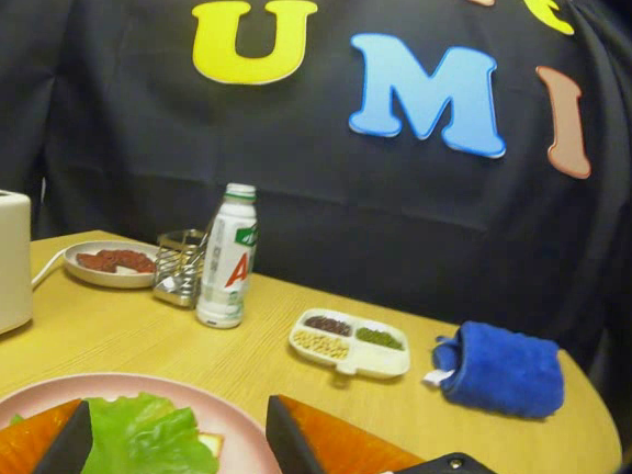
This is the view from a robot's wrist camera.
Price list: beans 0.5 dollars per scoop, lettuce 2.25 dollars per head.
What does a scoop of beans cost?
A scoop of beans costs 0.5 dollars.
Distance of the spot at pixel x=241, y=192 from the lens? No need to be exact.
38 centimetres
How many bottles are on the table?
One bottle.
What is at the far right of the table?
It is a blue rolled or folded towel.
Need depth of the pale wooden table at pixel x=117, y=338 from the camera. No need to be exact.
31 centimetres
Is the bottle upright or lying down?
The bottle is standing upright.
